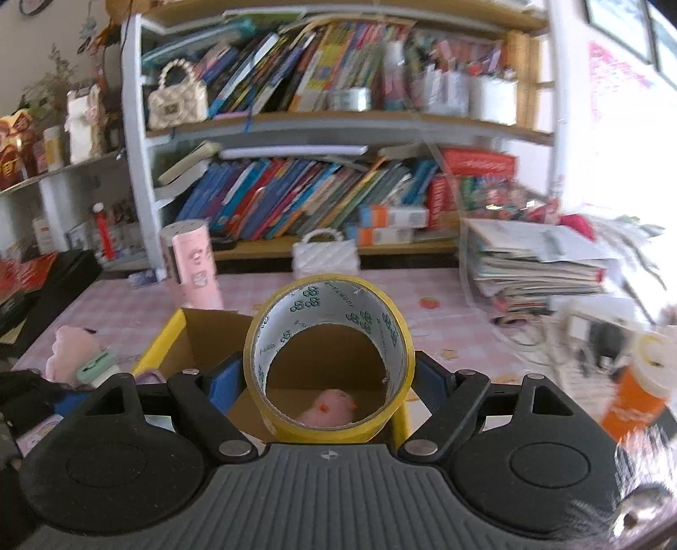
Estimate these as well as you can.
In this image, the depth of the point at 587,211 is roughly 36 inches.
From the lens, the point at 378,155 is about 26 inches away.
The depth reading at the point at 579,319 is 15 inches.
